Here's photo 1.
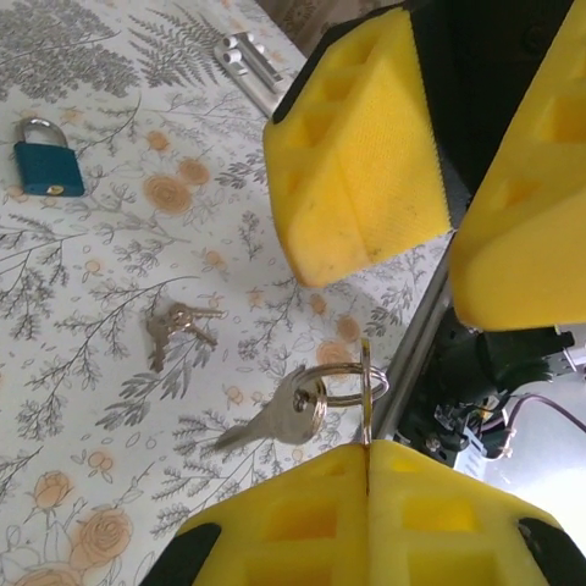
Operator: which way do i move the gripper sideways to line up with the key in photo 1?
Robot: left
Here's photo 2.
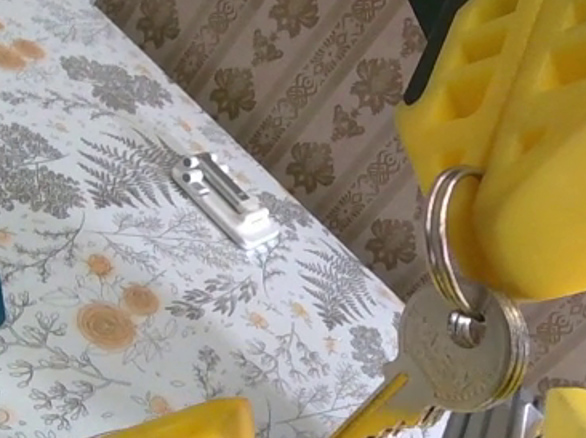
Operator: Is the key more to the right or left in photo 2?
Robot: right
